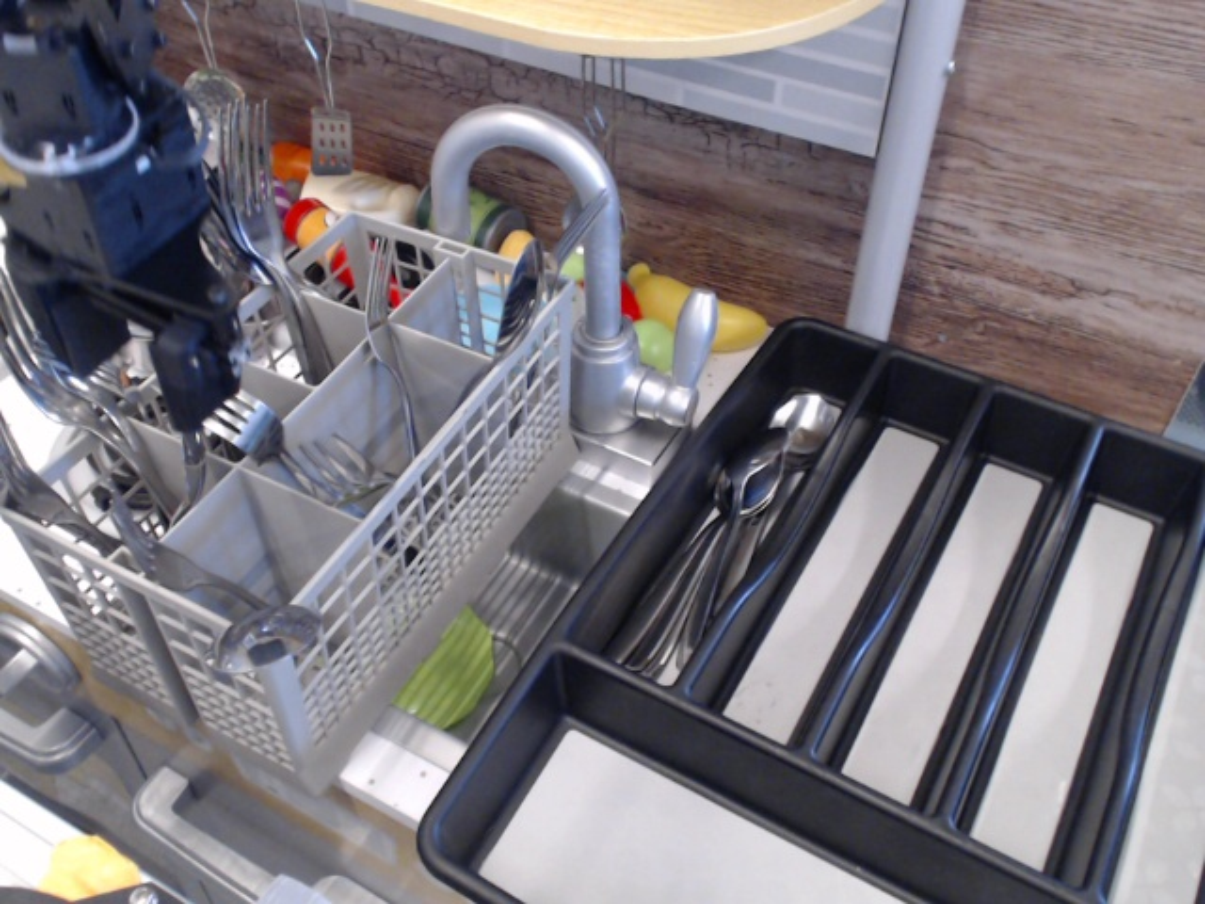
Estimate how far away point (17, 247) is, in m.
0.383
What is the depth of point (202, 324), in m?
0.366
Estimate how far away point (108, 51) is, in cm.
30.8
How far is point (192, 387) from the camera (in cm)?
37.5
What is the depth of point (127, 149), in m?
0.332
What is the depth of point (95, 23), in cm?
29.9
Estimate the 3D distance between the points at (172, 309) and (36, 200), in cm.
4.9
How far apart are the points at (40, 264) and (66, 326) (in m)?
0.025
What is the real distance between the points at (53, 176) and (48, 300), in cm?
7.8
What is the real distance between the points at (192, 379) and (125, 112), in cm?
8.5
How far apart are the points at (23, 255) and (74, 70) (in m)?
0.097
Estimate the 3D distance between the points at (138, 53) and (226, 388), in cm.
12.1
